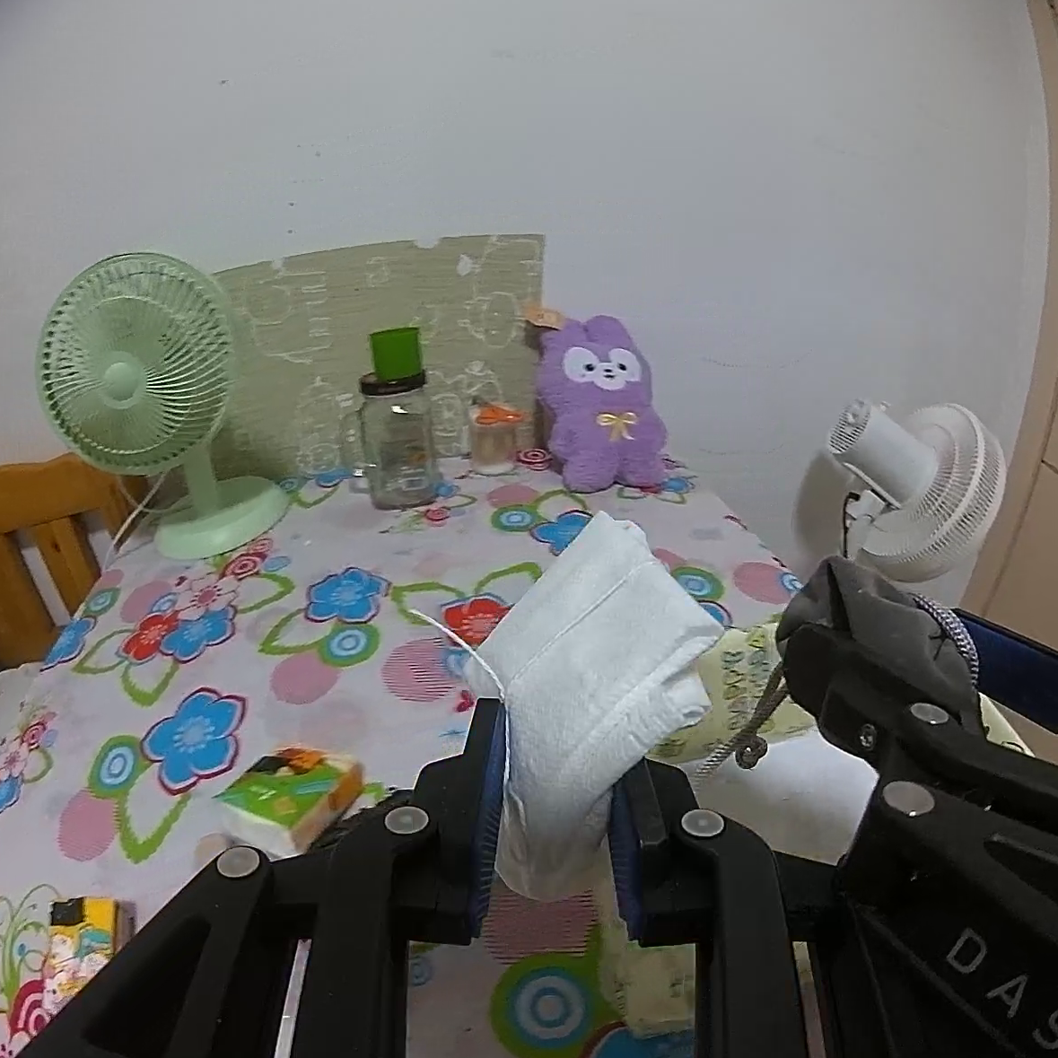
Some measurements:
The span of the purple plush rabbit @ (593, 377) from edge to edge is 11.4 centimeters.
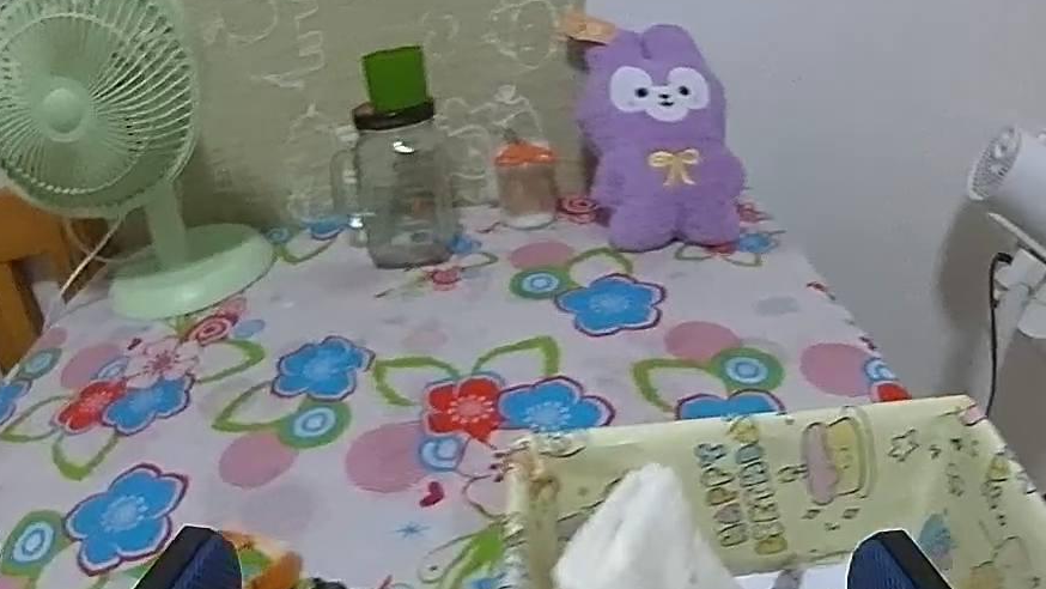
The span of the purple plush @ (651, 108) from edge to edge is 11.8 centimeters.
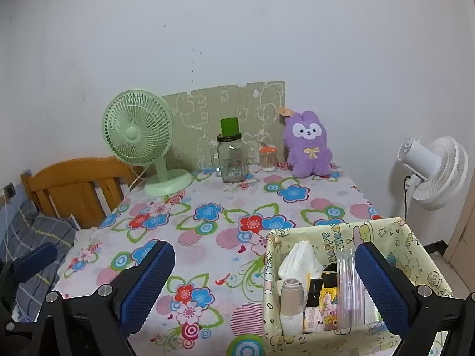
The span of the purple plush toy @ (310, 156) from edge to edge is 11.9 centimeters.
